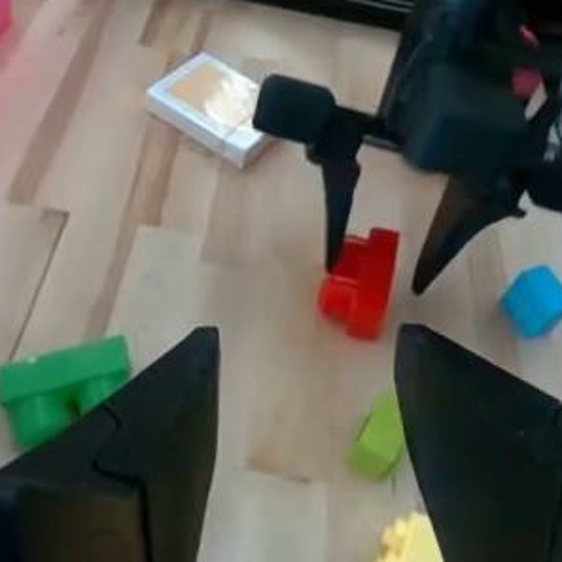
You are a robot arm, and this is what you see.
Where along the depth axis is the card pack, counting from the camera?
17.6 inches
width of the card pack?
3.7 inches
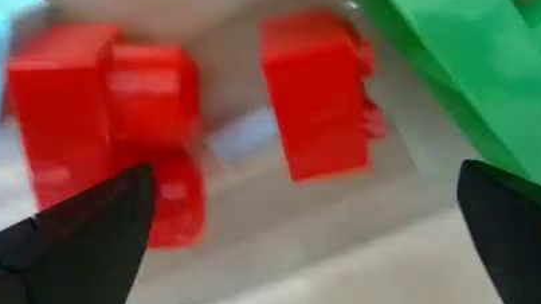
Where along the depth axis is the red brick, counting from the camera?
3.6 inches
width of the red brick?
0.8 inches
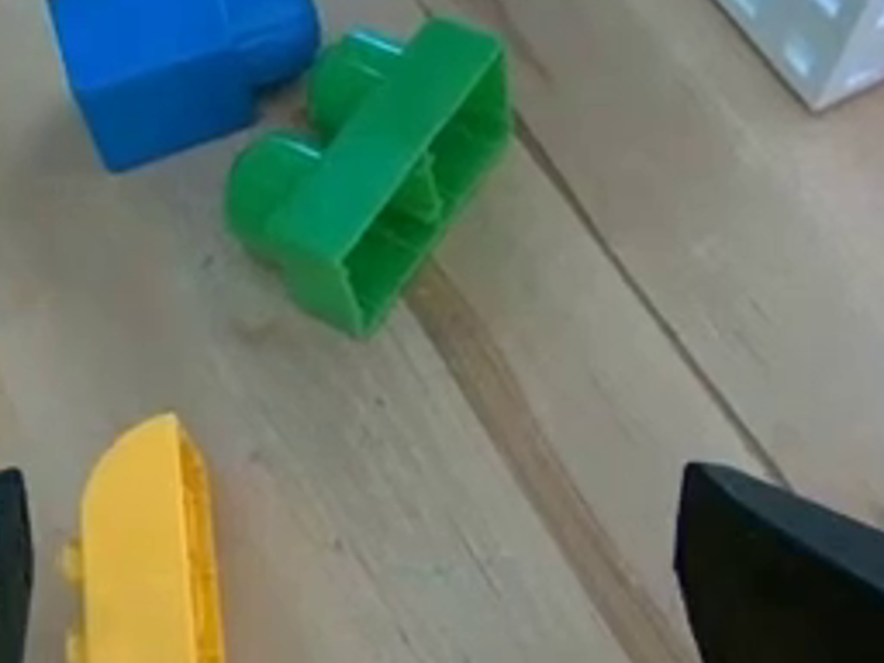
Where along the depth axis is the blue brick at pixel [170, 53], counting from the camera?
9.7 inches
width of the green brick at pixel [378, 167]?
1.6 inches
